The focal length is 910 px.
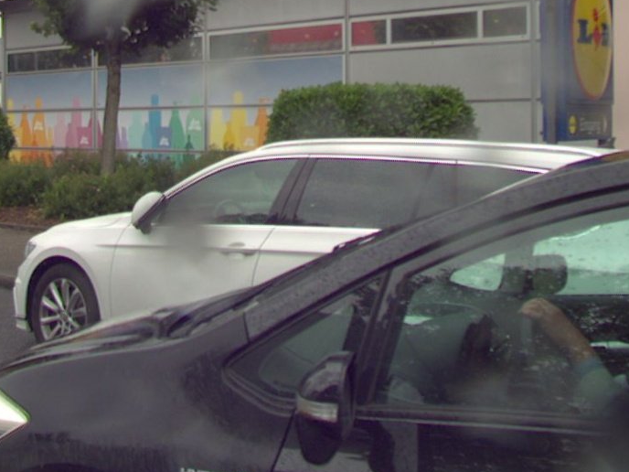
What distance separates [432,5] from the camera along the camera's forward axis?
55.9 ft

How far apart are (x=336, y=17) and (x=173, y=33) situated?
4.69m

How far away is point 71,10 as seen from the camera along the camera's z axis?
13630 mm

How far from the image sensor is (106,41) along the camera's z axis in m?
14.3

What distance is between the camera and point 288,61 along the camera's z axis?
747 inches

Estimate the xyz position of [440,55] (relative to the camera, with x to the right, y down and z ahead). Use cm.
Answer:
(229, -327, 1712)

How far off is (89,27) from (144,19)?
92 cm

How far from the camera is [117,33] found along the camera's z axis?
1438 centimetres

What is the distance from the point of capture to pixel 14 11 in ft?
78.4

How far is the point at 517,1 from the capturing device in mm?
16221

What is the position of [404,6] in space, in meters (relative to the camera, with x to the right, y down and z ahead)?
(1.70, -4.25, 17.39)

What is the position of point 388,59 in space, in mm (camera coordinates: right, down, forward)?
(1404, -3314, 17684)

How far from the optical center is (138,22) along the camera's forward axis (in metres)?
14.1

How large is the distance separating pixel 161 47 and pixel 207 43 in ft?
19.3

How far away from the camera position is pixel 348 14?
18.0m
